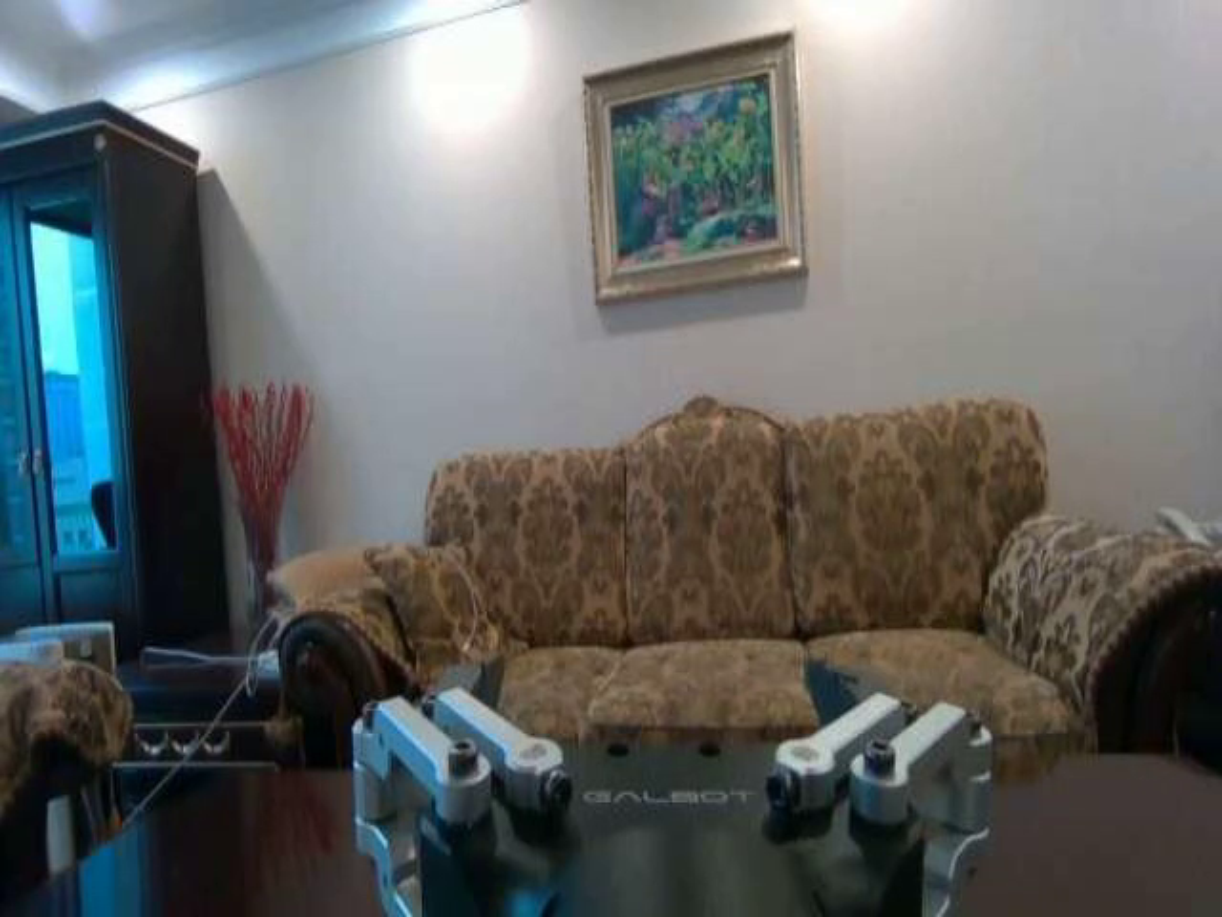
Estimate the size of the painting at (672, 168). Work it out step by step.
Physical size ≈ 76.2 cm
Opposite edges: (591, 174), (798, 161)
Size in pixels = √((798 - 591)² + (174 - 161)²) = 207 px
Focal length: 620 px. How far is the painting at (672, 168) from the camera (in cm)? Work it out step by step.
Distance = focal length × physical size / size in pixels = 620 × 76.2 / 207 = 228.2 cm
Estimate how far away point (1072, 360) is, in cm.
206.3
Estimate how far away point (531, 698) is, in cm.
157.9
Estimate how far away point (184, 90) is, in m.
2.750
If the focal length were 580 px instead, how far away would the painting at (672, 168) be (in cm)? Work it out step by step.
Distance = focal length × physical size / size in pixels = 580 × 76.2 / 207 = 213.5 cm
